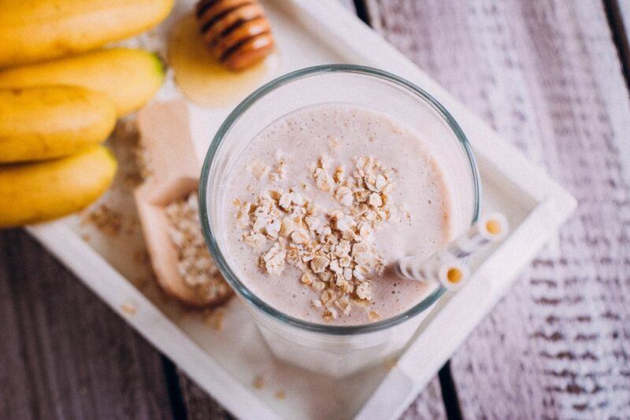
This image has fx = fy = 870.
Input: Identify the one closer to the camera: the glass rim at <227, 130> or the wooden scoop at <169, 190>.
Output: That would be the glass rim.
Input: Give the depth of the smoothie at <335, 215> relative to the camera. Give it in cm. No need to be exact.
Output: 27cm, roughly.
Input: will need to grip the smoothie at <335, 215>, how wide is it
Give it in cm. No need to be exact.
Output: About 7cm across.
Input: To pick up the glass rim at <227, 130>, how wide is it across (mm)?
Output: Looks like 85mm.
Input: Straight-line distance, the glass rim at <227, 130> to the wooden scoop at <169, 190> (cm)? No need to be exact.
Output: The distance is about 7cm.
